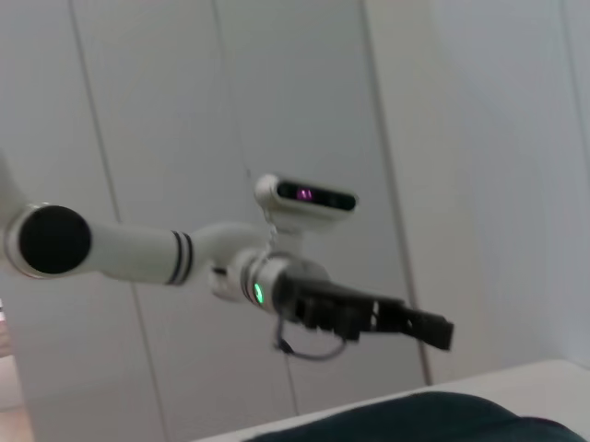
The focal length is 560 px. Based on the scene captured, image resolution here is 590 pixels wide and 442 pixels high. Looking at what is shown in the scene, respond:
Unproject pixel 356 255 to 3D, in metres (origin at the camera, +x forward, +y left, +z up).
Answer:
(1.418, -0.140, -0.084)

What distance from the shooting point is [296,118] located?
1.361 meters

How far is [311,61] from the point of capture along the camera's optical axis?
4.402 ft

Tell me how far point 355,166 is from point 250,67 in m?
0.348

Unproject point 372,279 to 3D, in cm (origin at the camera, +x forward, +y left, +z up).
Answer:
(143.1, -18.4, -14.7)

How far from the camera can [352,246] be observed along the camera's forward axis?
141.4cm

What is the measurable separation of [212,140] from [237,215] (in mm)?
189

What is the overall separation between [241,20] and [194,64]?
15.1 centimetres

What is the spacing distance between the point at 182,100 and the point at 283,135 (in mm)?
250

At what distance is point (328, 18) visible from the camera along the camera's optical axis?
1.322 m

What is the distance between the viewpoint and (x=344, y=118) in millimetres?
1368

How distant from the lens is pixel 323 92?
1355 mm

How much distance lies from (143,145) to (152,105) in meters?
0.095

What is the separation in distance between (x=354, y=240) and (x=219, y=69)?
0.531m

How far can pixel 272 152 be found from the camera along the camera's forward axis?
1.362 m

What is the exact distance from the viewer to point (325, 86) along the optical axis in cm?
135.3

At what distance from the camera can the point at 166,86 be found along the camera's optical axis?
51.51 inches

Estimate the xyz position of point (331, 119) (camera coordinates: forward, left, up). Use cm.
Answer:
(136.8, -7.4, 25.4)
